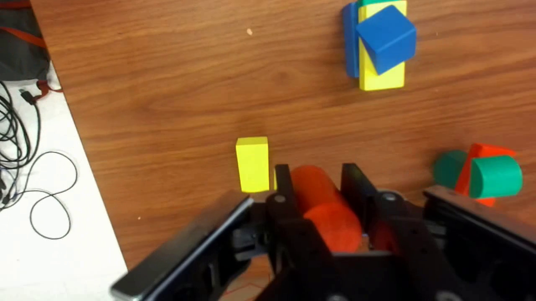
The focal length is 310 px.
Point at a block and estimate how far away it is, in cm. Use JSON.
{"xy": [252, 145], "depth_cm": 28.5}
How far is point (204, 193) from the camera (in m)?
0.333
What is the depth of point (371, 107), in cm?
29.8
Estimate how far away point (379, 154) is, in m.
0.316
